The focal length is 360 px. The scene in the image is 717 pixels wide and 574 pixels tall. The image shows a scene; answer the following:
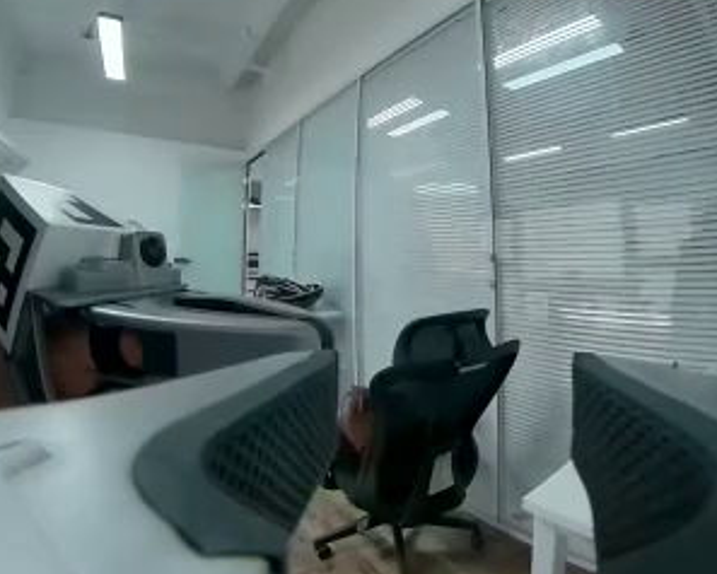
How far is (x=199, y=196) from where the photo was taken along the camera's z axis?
5.02m

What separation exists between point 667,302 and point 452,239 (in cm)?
95.8

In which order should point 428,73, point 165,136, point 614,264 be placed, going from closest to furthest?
1. point 614,264
2. point 428,73
3. point 165,136

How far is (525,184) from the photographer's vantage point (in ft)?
4.10

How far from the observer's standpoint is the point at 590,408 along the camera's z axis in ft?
0.27

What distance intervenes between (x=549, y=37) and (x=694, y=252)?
95.1 centimetres

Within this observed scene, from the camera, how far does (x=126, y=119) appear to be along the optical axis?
448.6cm

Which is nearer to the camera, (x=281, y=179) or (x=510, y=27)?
(x=510, y=27)

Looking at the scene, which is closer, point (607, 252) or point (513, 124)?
point (607, 252)

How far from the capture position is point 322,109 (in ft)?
9.60

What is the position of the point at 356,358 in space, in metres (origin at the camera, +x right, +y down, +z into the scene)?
(-0.022, 0.485, 2.615)

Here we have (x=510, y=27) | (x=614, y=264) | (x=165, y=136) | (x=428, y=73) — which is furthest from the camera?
(x=165, y=136)

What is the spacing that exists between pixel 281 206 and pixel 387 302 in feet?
7.44

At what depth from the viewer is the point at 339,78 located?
8.407ft

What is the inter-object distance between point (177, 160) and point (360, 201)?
371.3 centimetres

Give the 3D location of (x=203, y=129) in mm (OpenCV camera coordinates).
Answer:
(-2291, -2095, 4889)

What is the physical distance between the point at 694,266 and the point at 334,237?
2.34 meters

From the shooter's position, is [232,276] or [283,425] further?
[232,276]

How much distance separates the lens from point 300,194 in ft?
11.21

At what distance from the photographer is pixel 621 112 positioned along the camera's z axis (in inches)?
33.96

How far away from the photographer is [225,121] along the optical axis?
497.5 centimetres

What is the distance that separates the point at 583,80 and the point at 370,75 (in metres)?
1.62

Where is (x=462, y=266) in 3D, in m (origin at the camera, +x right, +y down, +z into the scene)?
(0.457, -0.080, 1.606)
